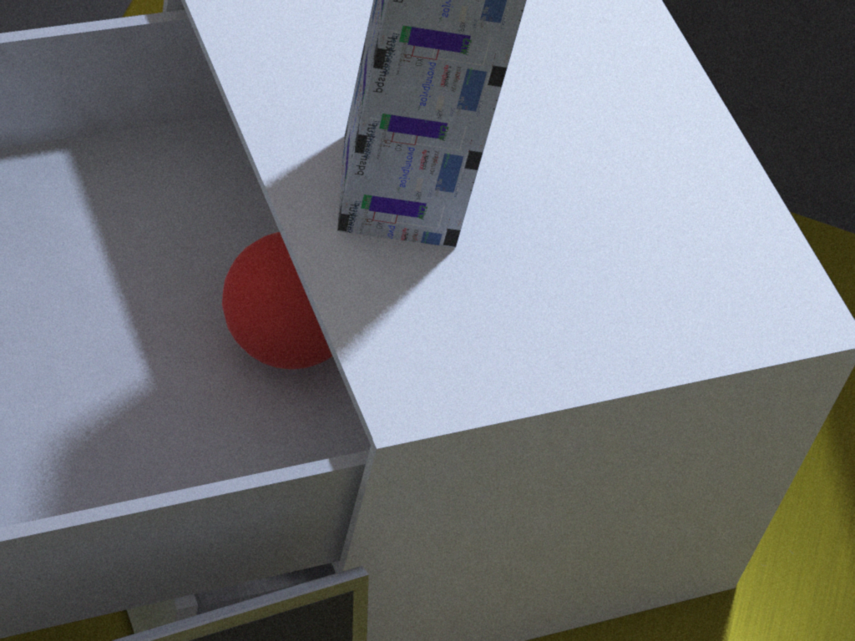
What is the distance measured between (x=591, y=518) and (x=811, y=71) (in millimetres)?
729

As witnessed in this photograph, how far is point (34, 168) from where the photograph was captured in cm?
136.6

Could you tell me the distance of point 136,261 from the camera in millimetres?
1333

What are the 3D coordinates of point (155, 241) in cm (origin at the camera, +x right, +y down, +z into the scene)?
(-16.9, -4.9, 134.5)

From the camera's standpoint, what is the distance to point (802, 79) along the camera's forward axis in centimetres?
188.6

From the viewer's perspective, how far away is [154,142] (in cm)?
139.7

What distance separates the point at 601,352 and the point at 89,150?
15.24 inches

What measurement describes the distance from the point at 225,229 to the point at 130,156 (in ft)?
0.271

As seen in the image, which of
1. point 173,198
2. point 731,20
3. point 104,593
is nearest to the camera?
point 104,593

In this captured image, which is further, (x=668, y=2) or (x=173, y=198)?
(x=668, y=2)

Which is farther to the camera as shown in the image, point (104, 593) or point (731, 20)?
point (731, 20)

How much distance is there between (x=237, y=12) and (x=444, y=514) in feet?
1.102

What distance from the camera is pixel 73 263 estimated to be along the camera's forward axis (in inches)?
52.09

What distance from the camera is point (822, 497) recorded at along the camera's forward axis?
1.485 m

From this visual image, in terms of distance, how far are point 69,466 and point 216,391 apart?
10.3 centimetres

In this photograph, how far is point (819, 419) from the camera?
1278 millimetres

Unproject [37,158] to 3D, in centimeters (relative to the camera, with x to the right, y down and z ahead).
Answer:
(-24.7, -10.2, 137.1)

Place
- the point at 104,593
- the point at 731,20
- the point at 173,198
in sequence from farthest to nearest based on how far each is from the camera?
the point at 731,20, the point at 173,198, the point at 104,593

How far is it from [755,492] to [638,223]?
19.1cm

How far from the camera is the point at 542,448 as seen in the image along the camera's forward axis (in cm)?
118.5

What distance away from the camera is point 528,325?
119.3 cm

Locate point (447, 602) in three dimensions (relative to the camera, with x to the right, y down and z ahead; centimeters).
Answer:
(1.2, 16.8, 128.9)
